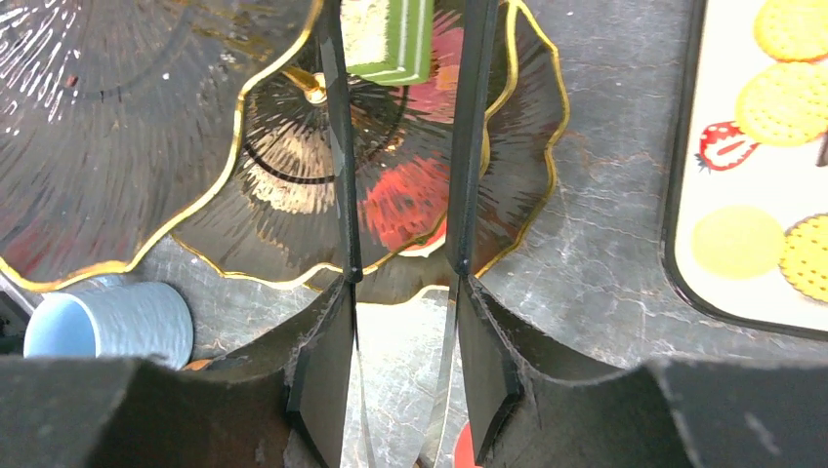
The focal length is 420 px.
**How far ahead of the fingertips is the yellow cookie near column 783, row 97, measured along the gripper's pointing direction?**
approximately 0.134 m

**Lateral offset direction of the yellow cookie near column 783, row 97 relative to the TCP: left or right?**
right

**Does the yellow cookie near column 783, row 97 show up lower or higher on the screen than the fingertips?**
higher

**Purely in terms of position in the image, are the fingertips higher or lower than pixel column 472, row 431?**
higher

